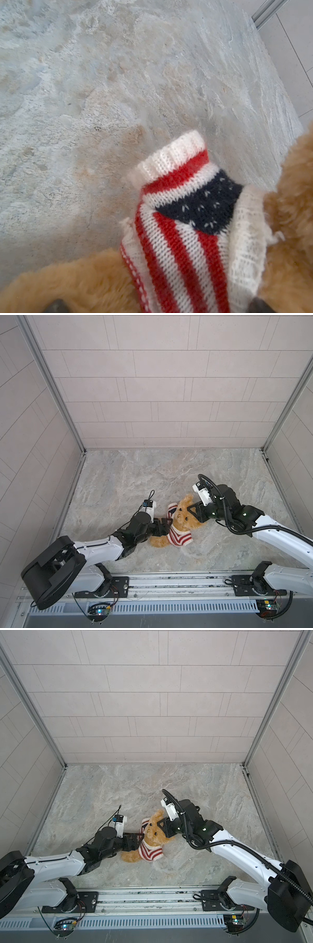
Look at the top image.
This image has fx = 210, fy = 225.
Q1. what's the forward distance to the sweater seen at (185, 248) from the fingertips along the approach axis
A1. 0.7 in

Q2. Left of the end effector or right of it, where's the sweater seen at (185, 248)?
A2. right

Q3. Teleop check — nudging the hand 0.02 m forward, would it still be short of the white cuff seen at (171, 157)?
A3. yes

